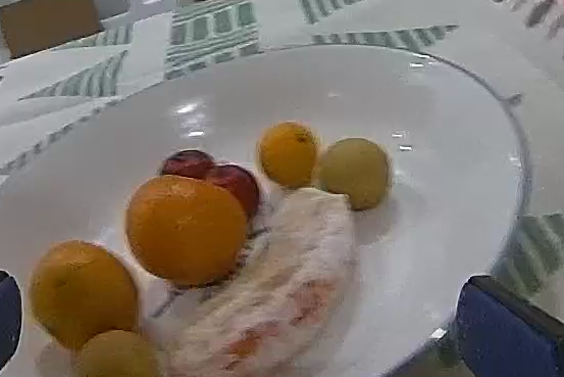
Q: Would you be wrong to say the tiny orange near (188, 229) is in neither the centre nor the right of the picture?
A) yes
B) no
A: B
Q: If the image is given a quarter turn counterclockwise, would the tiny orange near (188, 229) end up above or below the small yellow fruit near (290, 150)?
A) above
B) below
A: B
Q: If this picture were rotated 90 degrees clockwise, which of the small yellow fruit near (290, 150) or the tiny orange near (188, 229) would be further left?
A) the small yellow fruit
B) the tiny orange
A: B
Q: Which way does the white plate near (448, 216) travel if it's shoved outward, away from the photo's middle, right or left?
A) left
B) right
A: B
